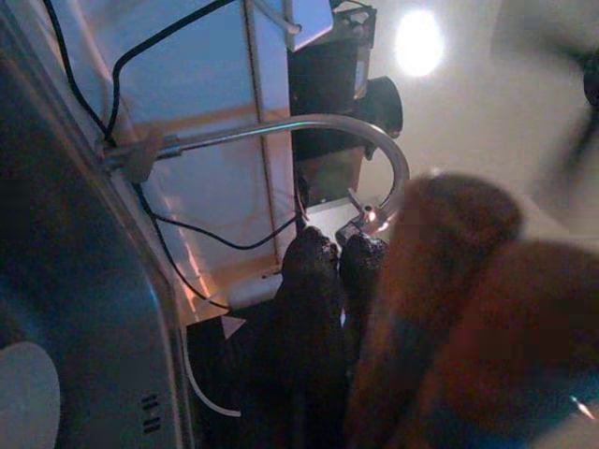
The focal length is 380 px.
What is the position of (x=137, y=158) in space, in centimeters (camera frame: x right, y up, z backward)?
(-17.8, 7.0, -40.4)

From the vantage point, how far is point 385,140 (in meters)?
0.430

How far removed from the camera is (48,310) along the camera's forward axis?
0.462 m

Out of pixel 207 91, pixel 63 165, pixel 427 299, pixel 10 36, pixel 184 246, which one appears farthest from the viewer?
pixel 184 246

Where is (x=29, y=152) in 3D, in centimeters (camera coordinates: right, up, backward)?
(-25.0, 6.6, -34.3)

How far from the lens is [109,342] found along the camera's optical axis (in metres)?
0.499

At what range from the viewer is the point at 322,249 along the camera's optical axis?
0.297 feet

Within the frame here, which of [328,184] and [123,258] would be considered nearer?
[123,258]

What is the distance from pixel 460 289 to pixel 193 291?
703 mm

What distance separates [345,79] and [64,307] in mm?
515

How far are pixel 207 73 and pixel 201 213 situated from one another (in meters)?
0.244

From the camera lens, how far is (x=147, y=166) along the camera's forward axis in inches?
16.15

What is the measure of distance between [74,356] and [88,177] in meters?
0.246

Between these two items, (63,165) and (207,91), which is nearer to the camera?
(63,165)

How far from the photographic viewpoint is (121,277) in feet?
1.618

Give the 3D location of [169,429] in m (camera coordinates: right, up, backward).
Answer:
(-0.166, -0.257, -0.467)

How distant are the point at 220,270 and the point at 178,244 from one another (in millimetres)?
130

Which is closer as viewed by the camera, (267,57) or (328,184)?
(267,57)

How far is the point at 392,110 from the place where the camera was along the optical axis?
70.9cm

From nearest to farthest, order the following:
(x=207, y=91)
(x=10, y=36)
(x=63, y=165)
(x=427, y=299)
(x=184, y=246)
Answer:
1. (x=427, y=299)
2. (x=10, y=36)
3. (x=63, y=165)
4. (x=207, y=91)
5. (x=184, y=246)

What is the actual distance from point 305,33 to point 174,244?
0.411 metres

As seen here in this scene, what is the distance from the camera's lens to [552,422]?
0.170 feet

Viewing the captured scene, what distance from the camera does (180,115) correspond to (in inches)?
18.54
